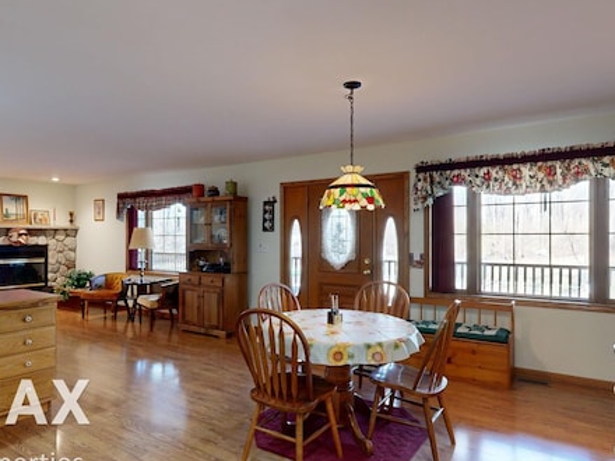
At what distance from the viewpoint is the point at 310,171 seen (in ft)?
18.1

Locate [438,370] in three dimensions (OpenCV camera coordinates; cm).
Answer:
(80, 86, 273)

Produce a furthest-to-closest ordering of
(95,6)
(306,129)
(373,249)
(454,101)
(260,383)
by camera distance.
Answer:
(373,249) → (306,129) → (454,101) → (260,383) → (95,6)

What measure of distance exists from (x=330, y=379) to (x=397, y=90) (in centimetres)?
205

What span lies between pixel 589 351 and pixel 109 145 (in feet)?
17.0

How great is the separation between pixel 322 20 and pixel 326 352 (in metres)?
1.74

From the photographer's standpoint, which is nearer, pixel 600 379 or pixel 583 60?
pixel 583 60

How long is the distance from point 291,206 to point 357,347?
3351mm

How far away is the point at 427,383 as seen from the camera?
8.92ft

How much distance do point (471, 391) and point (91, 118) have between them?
4031mm

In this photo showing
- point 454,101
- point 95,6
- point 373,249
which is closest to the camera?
point 95,6

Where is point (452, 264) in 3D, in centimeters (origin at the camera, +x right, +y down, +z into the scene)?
(149, 36, 465)

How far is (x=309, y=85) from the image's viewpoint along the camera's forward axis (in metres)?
2.99

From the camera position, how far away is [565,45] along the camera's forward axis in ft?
8.04

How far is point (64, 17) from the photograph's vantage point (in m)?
1.99

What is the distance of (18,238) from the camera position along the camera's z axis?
7.33 meters

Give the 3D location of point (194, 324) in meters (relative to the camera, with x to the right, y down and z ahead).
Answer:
(-1.56, 1.30, 5.89)

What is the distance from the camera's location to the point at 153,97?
10.4 feet

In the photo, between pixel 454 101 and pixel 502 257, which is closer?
pixel 454 101

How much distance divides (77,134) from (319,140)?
2.47m

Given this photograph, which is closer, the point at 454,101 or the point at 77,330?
the point at 454,101

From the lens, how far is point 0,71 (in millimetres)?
2611

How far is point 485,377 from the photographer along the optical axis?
3.99m
